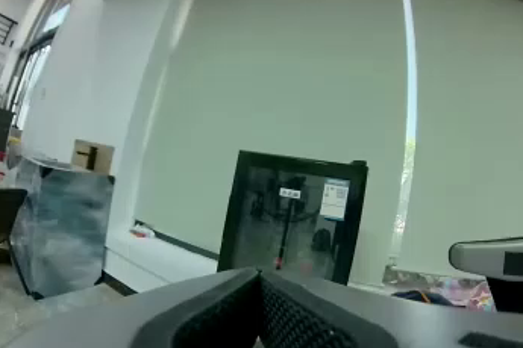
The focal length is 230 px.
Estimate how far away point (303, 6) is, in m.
1.432
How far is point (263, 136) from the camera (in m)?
1.377
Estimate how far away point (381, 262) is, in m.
1.061
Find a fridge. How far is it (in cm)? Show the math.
Pixel: (294, 220)
Endpoints: (228, 207), (357, 222)
Apparent size = √((357 - 228)² + (222 - 207)²) = 130 px
Real size ≈ 37.4 cm
Distance = focal length · real size / apparent size = 230 · 37.4 / 130 = 66.2 cm
